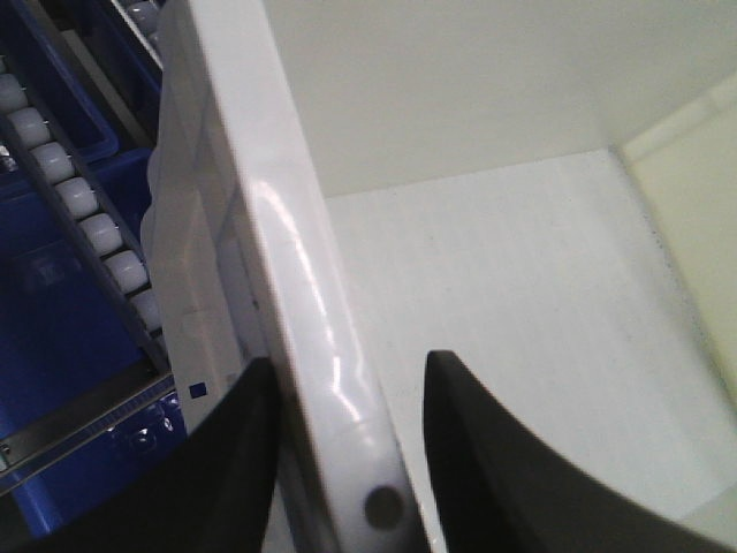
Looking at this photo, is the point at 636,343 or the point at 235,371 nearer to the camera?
the point at 235,371

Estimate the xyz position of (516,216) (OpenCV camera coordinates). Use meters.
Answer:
(0.107, -0.024, 0.377)

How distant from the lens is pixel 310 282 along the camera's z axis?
0.10m

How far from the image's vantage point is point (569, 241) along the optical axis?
38.8 cm

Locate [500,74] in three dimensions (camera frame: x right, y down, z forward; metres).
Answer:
(0.063, -0.076, 0.245)

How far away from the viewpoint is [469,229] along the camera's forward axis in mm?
359

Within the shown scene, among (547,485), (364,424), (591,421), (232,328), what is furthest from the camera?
(591,421)

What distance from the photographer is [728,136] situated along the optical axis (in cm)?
38.8

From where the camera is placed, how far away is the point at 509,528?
0.203ft

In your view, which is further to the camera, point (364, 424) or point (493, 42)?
point (493, 42)

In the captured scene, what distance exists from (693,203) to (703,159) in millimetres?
31

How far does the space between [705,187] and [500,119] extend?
18.7 cm

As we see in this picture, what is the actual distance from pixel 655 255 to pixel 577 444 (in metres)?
0.16

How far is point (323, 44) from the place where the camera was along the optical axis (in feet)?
0.66

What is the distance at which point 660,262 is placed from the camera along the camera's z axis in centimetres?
41.6

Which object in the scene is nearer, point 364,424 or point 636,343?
point 364,424

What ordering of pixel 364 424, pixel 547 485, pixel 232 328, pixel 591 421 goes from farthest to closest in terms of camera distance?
pixel 591 421, pixel 232 328, pixel 364 424, pixel 547 485

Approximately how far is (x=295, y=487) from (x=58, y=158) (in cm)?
43.6

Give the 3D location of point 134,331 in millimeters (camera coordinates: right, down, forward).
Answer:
(-173, 62, 450)

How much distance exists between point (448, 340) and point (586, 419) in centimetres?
10.4

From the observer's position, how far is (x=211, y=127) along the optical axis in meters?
0.12

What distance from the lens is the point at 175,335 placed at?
9.18 inches

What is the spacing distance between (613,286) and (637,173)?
0.09 m
